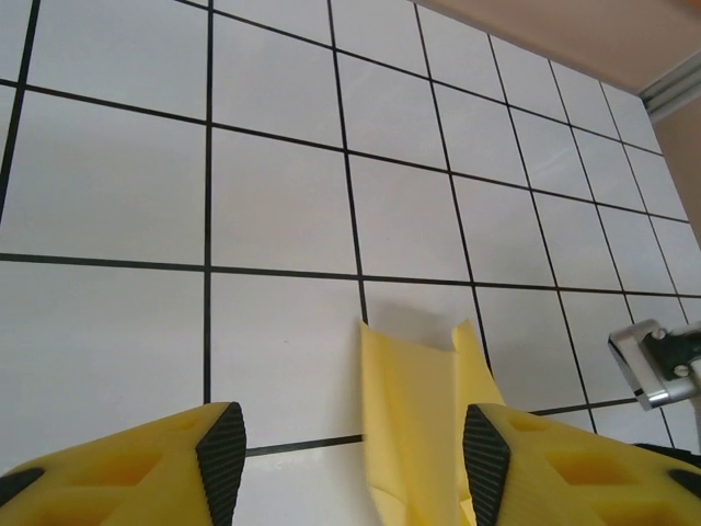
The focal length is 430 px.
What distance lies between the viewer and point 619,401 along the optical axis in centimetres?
36.9

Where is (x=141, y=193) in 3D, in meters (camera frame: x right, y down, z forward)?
(-0.117, -0.041, 0.245)

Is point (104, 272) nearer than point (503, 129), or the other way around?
point (104, 272)

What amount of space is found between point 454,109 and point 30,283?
0.36 metres

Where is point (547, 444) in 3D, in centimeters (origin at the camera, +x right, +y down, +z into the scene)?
(3.3, 2.9, 7.1)

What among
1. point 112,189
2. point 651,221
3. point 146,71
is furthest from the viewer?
point 651,221

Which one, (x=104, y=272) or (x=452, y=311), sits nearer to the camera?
(x=104, y=272)

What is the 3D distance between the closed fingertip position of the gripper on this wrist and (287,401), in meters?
0.16

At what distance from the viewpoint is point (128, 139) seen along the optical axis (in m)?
0.25

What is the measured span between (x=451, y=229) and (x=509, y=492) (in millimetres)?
292

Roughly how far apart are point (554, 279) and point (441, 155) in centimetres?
15.1

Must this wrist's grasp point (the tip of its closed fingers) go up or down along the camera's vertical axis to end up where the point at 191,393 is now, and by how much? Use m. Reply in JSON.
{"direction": "down", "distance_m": 0.032}

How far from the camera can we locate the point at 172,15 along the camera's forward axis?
296 mm

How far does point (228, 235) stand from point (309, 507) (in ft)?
0.52

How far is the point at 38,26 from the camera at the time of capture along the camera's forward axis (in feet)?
0.82

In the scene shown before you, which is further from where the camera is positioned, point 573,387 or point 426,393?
point 573,387

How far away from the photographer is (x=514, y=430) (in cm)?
7.6

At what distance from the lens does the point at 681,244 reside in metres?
0.52

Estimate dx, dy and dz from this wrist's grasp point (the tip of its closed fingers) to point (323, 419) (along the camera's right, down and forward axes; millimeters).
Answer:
(-16, 54, 154)

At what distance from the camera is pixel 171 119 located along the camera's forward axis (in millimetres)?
269

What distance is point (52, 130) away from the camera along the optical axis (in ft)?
0.77

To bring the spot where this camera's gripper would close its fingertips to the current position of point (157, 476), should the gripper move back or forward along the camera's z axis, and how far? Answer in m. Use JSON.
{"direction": "back", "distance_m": 0.032}

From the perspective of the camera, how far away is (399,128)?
36.0 cm

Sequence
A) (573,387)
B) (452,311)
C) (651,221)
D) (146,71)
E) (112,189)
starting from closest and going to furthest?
(112,189) < (146,71) < (452,311) < (573,387) < (651,221)

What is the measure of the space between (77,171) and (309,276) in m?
0.14

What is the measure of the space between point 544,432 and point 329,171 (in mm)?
260

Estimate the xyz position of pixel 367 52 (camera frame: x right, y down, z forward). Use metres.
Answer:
(0.017, -0.186, 0.376)
